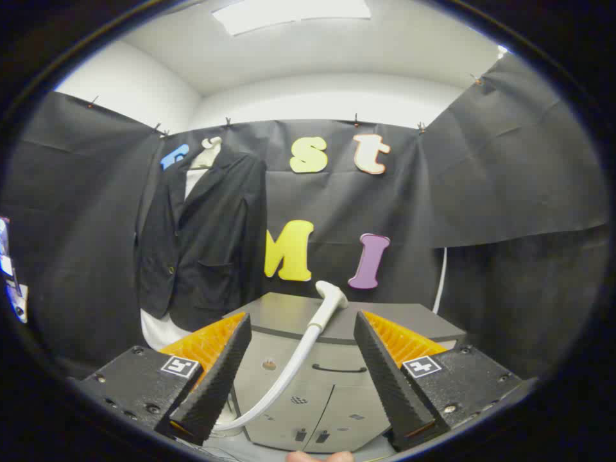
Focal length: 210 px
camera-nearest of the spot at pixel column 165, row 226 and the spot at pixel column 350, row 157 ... The spot at pixel column 165, row 226
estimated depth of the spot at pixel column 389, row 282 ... 929 mm
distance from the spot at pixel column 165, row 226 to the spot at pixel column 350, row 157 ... 898 mm
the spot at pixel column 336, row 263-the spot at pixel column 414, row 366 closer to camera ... The spot at pixel column 414, row 366
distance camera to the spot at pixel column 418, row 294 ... 875 mm
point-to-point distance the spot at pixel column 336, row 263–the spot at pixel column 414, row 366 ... 897 mm
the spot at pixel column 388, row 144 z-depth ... 992 mm
